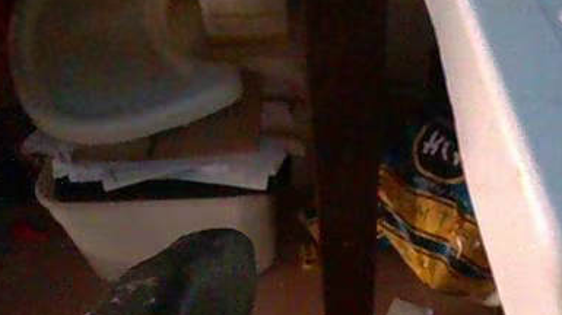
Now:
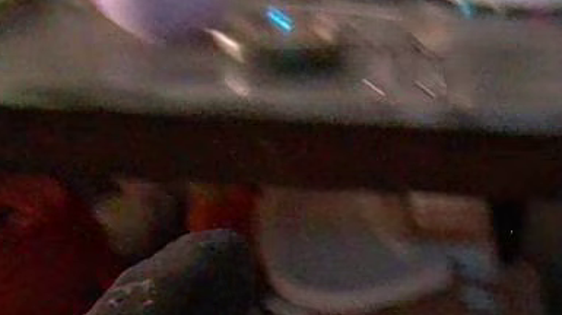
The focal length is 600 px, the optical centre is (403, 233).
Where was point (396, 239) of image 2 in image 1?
[177, 50]
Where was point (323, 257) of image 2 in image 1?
[80, 79]
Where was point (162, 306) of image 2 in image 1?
on the gripper
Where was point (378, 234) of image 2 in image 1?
[156, 45]
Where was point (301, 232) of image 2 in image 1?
[56, 50]
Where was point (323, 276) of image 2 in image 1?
[77, 102]
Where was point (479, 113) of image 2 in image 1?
out of view
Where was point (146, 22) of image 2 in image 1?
out of view
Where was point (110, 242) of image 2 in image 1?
out of view
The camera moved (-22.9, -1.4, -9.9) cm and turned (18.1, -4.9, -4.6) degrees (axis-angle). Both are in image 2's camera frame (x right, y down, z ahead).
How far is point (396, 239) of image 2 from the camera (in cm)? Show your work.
In image 1: (177, 50)
Lens distortion: small
Without the rotation = (177, 50) rotated by (-18.1, 4.9, 4.6) degrees = (250, 233)
Disparity in x = 250 - 396 = -146 px
Pixels from centre = 250 - 403 = -153 px
Depth = (focal length × move right - pixels from centre × move ahead) / disparity = (600 × (-22.9) - (-153) × (-9.9)) / (-146) = (-13740 - 1514.7) / (-146) = -15254.7 / (-146) = 104.5 cm
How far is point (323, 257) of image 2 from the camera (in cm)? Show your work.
In image 1: (80, 79)
Lens distortion: small
Without the rotation = (80, 79) rotated by (-18.1, 4.9, 4.6) degrees = (158, 252)
Disparity in x = 158 - 323 = -165 px
Pixels from centre = 158 - 403 = -245 px
Depth = (focal length × move right - pixels from centre × move ahead) / disparity = (600 × (-22.9) - (-245) × (-9.9)) / (-165) = (-13740 - 2425.5) / (-165) = -16165.5 / (-165) = 98.0 cm
